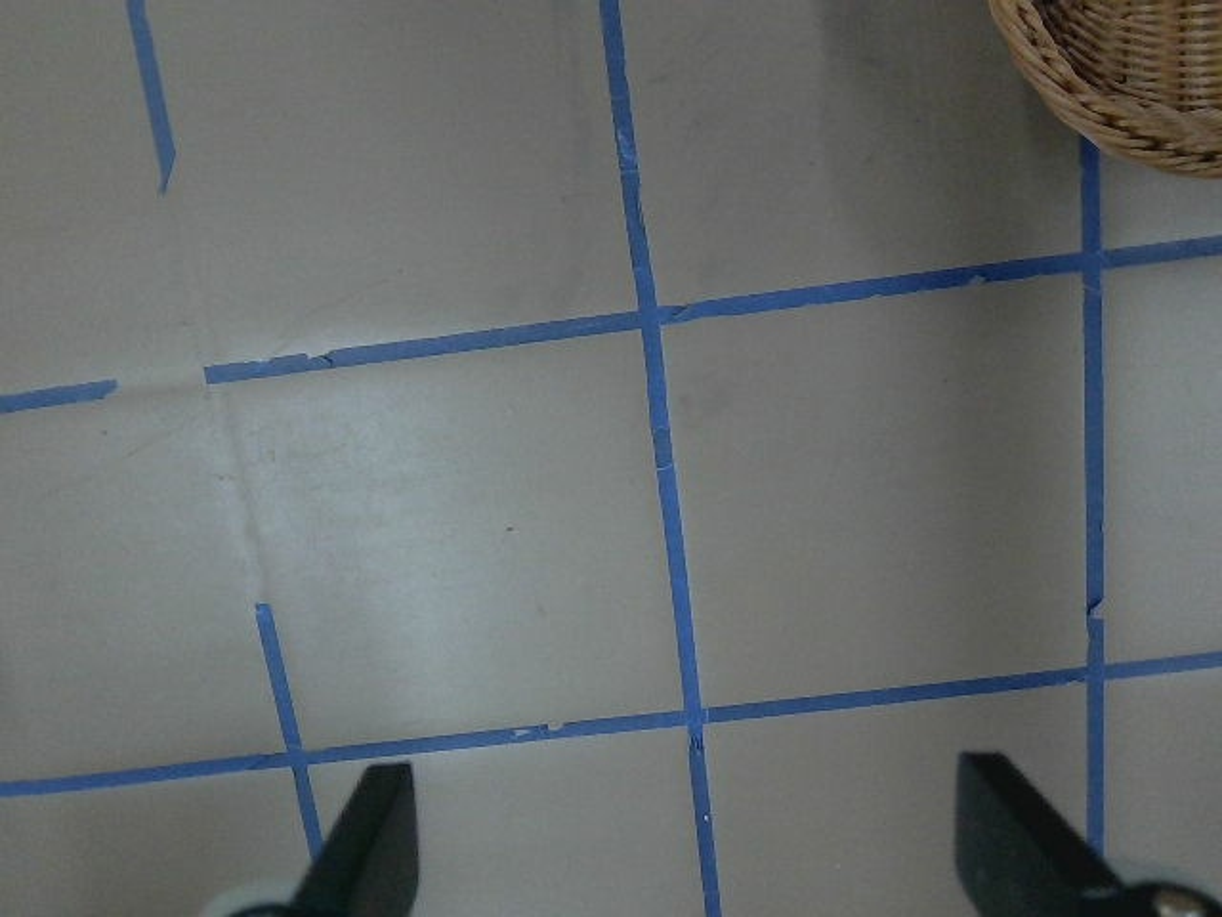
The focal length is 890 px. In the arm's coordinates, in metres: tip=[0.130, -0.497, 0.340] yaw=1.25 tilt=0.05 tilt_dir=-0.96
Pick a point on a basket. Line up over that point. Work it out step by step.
Basket: pixel (1127, 71)
Spot straight below the gripper: (655, 470)
Offset right in the picture ≈ 0.236 m
Offset up in the picture ≈ 0.200 m
Picture right, in the arm's axes = (cos(yaw), sin(yaw)) = (cos(1.25), sin(1.25)) = (0.315, 0.949)
Picture up, in the arm's axes = (-sin(yaw), cos(yaw)) = (-0.949, 0.315)
Move = offset right · picture right + offset up · picture up = 0.236 · (0.315, 0.949) + 0.200 · (-0.949, 0.315) = (-0.115, 0.287) m
Target = tip + move = (0.130, -0.497) + (-0.115, 0.287) = (0.015, -0.210) m
Distance to move = √((-0.115)² + 0.287²) = 0.309 m
Lined up already (within 0.02 m)? 0.309 ≥ 0.02, so no
